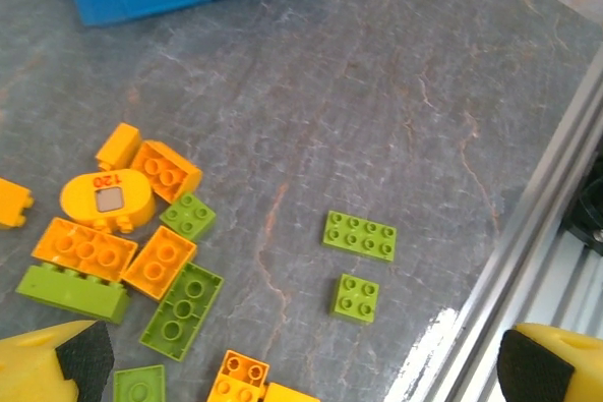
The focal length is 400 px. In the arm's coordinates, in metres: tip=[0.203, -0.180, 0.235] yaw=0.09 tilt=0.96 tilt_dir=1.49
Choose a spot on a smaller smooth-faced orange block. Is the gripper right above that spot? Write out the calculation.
Smaller smooth-faced orange block: at (153, 273)
Spot straight below the gripper: (240, 381)
Error right in the picture ≈ -0.069 m
Error up in the picture ≈ 0.071 m
Picture right, in the arm's axes = (cos(yaw), sin(yaw)) = (cos(0.09), sin(0.09)) = (0.996, 0.090)
Picture up, in the arm's axes = (-sin(yaw), cos(yaw)) = (-0.090, 0.996)
Move = error right × picture right + error up × picture up = -0.069 × (0.996, 0.090) + 0.071 × (-0.090, 0.996) = (-0.075, 0.065) m
Goal = tip + move = (0.203, -0.180) + (-0.075, 0.065) = (0.128, -0.115) m
Length of the move = √((-0.075)² + 0.065²) = 0.099 m
Lined up (within 0.02 m)? 0.099 ≥ 0.02, so no
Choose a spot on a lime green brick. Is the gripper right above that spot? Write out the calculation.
Lime green brick: at (175, 324)
Spot straight below the gripper: (240, 381)
Error right in the picture ≈ -0.049 m
Error up in the picture ≈ 0.037 m
Picture right, in the arm's axes = (cos(yaw), sin(yaw)) = (cos(0.09), sin(0.09)) = (0.996, 0.090)
Picture up, in the arm's axes = (-sin(yaw), cos(yaw)) = (-0.090, 0.996)
Move = error right × picture right + error up × picture up = -0.049 × (0.996, 0.090) + 0.037 × (-0.090, 0.996) = (-0.052, 0.032) m
Goal = tip + move = (0.203, -0.180) + (-0.052, 0.032) = (0.151, -0.148) m
Length of the move = √((-0.052)² + 0.032²) = 0.061 m
Lined up (within 0.02 m)? 0.061 ≥ 0.02, so no
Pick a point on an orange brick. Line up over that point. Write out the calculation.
Orange brick: at (173, 176)
Spot straight below the gripper: (240, 381)
Error right in the picture ≈ -0.065 m
Error up in the picture ≈ 0.149 m
Picture right, in the arm's axes = (cos(yaw), sin(yaw)) = (cos(0.09), sin(0.09)) = (0.996, 0.090)
Picture up, in the arm's axes = (-sin(yaw), cos(yaw)) = (-0.090, 0.996)
Move = error right × picture right + error up × picture up = -0.065 × (0.996, 0.090) + 0.149 × (-0.090, 0.996) = (-0.078, 0.143) m
Goal = tip + move = (0.203, -0.180) + (-0.078, 0.143) = (0.125, -0.037) m
Length of the move = √((-0.078)² + 0.143²) = 0.163 m
Already lined up (within 0.02 m)? 0.163 ≥ 0.02, so no
